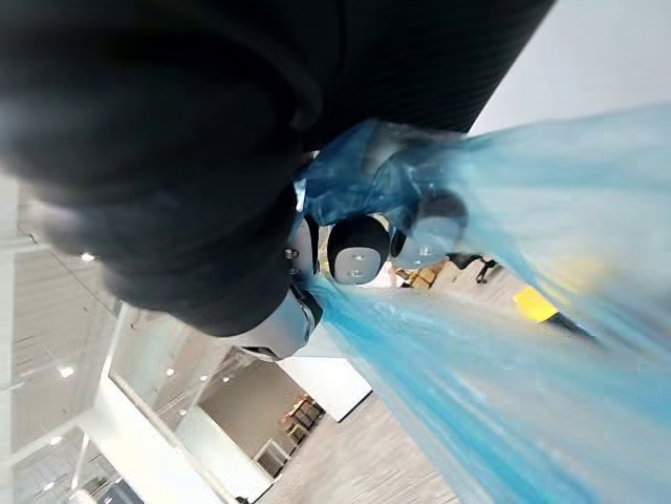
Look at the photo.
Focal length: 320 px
I want to know how far the point at <382, 243> is from the point at <534, 415>. Report lengths in centimetres.
9.5 centimetres
how far away is the blue bag at <493, 358> from the camera in this shot
Report lengths in centimetres.
13.6 centimetres
What is the depth value of the point at <534, 415> (centimetres)?
12.3 centimetres
From the blue bag at <493, 358>, how far is the point at <420, 80> (centimetres)?
12.1 centimetres
hey which is further back, the point at <514, 187> or the point at <260, 312>
The point at <514, 187>
the point at <420, 80> vs the point at <533, 271>, which is further away
The point at <533, 271>
